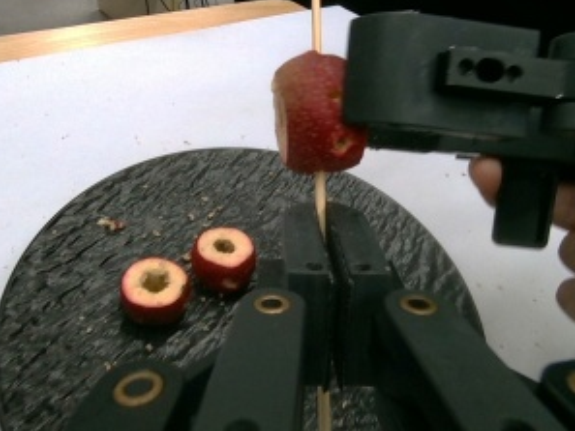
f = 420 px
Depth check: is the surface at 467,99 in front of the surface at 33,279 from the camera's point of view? yes
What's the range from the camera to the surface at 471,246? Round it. ~27 cm
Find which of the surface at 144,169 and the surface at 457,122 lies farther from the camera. the surface at 144,169
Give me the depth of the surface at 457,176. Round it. ~32 cm
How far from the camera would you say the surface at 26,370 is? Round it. ~15 cm
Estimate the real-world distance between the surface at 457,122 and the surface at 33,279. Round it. ~17 cm
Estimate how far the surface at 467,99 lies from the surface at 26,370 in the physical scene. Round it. ~17 cm
